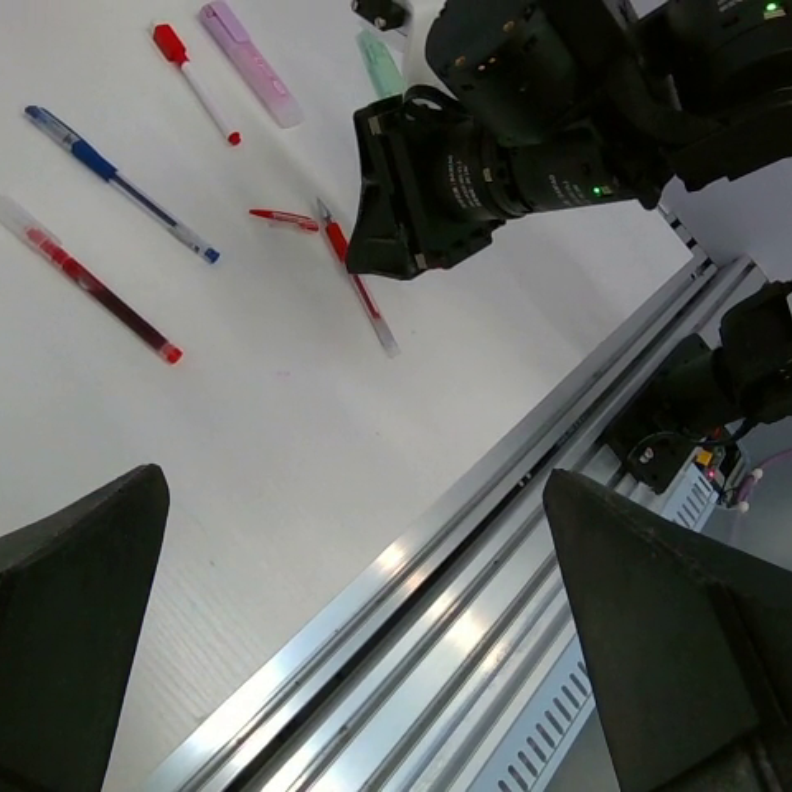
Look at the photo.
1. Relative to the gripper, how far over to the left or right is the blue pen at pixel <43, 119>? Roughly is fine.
Left 208 millimeters.
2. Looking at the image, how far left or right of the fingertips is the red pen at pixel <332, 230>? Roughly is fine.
Left 29 millimeters.
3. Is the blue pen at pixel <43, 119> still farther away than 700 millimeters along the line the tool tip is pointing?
No.
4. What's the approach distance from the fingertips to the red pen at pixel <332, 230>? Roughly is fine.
328 millimeters.
